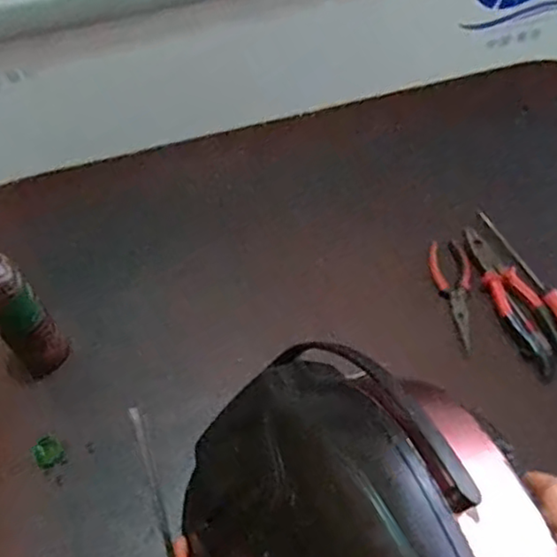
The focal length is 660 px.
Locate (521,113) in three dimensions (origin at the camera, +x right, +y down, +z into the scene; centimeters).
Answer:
(33.6, -22.8, 91.4)

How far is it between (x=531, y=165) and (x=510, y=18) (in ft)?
2.218

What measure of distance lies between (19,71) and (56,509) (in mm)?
902

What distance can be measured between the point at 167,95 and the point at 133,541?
1035mm

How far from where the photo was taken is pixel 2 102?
1.302m

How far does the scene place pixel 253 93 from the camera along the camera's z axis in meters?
1.530

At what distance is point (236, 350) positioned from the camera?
93.7cm

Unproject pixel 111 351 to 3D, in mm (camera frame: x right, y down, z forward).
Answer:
(-204, 89, 802)

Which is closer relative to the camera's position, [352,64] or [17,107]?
[17,107]

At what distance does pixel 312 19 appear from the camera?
1.479 metres

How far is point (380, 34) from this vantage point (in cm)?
149.2

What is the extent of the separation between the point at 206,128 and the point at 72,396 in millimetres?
891

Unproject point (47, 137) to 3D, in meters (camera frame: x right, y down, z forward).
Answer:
(-0.484, -0.295, 1.385)

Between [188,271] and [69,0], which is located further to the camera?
[69,0]

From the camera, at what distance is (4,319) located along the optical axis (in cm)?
74.1

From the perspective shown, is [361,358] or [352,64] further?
[352,64]

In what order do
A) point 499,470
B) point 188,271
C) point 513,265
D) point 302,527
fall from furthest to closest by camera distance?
point 188,271 > point 513,265 > point 499,470 > point 302,527

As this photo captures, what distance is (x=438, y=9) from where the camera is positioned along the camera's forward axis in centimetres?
144.3

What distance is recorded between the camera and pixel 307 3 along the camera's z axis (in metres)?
1.455

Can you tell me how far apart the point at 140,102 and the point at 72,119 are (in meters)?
0.149

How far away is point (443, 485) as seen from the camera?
43.8 cm

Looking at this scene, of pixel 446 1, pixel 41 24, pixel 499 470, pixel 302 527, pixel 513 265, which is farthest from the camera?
pixel 446 1

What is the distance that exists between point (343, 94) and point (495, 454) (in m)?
1.209
